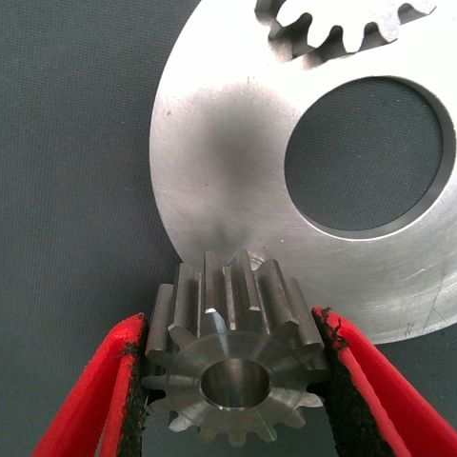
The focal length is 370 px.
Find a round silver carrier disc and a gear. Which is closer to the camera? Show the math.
Round silver carrier disc: at (409, 276), depth ≈ 12.3 cm
Gear: at (234, 351), depth ≈ 7.7 cm
Compare the depths: 7.7 < 12.3
Answer: gear
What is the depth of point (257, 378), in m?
0.08
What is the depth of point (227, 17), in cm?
10.0
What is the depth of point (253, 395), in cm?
8.3
